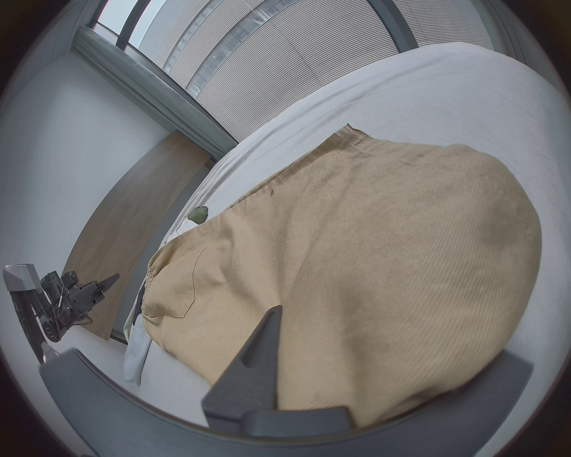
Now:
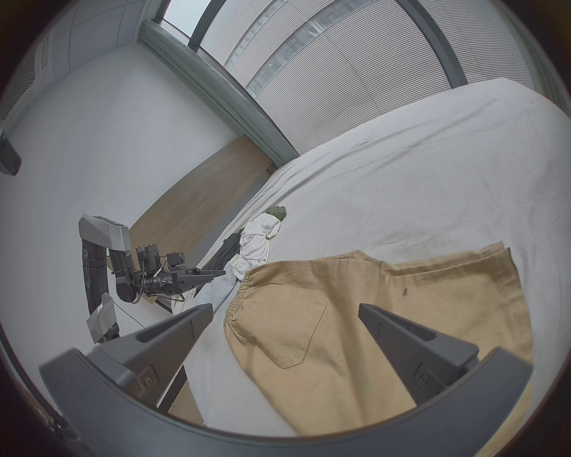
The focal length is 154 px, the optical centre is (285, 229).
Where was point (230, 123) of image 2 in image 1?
[160, 120]
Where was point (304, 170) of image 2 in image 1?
[236, 159]
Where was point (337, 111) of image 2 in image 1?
[274, 90]
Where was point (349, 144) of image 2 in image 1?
[283, 120]
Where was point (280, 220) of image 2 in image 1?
[201, 225]
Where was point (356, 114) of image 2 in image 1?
[295, 91]
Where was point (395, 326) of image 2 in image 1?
on the gripper
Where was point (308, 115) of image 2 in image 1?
[243, 99]
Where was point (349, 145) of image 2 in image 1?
[283, 121]
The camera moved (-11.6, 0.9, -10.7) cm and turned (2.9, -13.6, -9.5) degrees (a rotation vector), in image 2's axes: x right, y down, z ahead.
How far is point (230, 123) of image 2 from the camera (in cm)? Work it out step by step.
In image 1: (160, 120)
Lens distortion: too large to triangulate
Depth ≈ 123.9 cm
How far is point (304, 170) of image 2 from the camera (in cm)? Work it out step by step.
In image 1: (236, 159)
Lens distortion: too large to triangulate
Depth ≈ 80.4 cm
